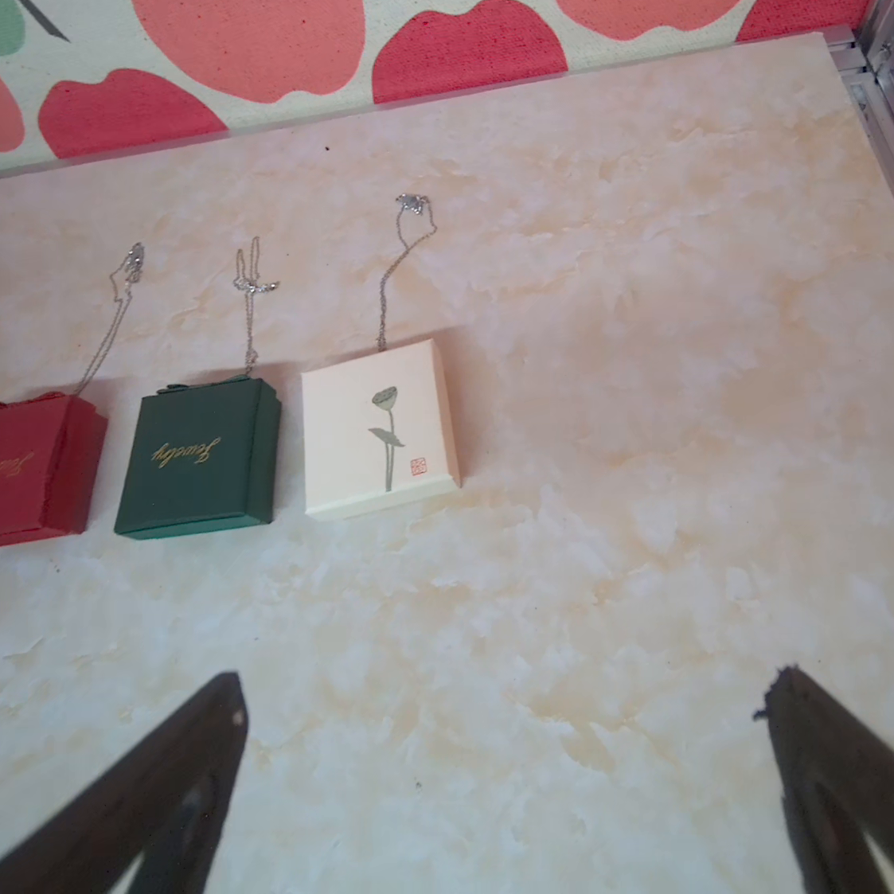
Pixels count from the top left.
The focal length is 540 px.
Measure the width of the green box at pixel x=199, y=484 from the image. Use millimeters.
90 millimeters
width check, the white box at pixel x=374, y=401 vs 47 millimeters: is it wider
yes
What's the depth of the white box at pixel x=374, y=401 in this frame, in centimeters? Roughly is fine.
33 centimeters
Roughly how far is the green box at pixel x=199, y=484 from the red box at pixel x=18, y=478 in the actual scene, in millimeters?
130 millimeters
